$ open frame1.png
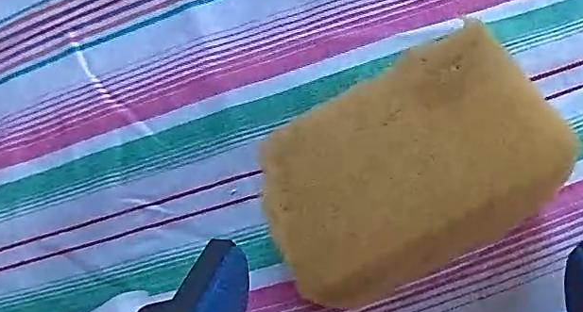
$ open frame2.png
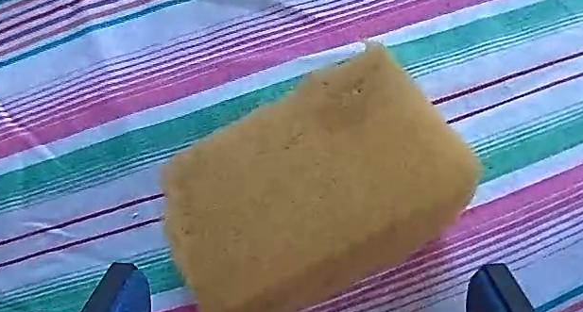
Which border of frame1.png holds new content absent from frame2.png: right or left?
left

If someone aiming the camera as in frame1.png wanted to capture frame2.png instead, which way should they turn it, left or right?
right

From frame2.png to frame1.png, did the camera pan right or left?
left

